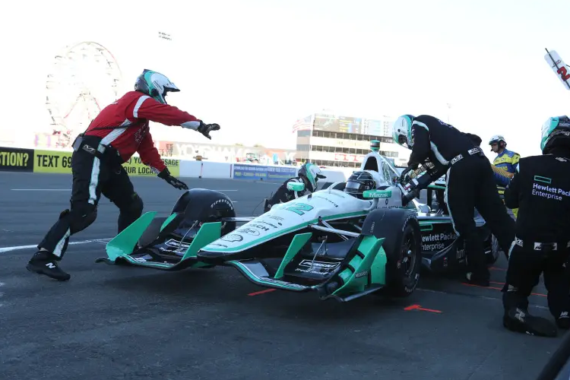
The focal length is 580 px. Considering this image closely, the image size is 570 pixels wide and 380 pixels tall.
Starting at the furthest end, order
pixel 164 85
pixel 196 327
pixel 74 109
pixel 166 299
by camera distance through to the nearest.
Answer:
pixel 74 109, pixel 164 85, pixel 166 299, pixel 196 327

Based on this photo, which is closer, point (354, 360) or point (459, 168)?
point (354, 360)

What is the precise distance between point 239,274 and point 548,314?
282 centimetres

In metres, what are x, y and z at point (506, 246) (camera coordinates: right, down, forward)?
(2.31, 0.59, 6.07)

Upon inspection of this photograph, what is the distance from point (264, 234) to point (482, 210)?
261cm

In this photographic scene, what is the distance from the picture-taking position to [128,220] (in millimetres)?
5810

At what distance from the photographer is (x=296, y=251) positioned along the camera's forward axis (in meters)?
4.68

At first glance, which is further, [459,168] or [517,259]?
[459,168]

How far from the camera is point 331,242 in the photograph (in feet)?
18.0

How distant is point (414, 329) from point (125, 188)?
3104 mm

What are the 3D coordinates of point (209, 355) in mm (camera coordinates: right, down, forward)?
(-430, 940, 3301)

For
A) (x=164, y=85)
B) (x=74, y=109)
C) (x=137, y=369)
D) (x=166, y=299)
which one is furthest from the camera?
(x=74, y=109)

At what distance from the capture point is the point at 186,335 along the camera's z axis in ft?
12.0

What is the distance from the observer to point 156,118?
201 inches

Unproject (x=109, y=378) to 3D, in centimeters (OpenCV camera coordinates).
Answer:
(-87, 93, 286)

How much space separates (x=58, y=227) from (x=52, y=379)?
244 cm

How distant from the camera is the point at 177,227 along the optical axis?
19.0 feet

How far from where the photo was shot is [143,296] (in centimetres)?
466

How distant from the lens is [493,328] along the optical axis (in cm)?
421

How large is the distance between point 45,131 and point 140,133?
69.8 metres

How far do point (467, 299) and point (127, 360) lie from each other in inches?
126

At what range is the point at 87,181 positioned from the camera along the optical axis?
509 cm

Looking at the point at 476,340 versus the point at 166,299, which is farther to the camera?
the point at 166,299
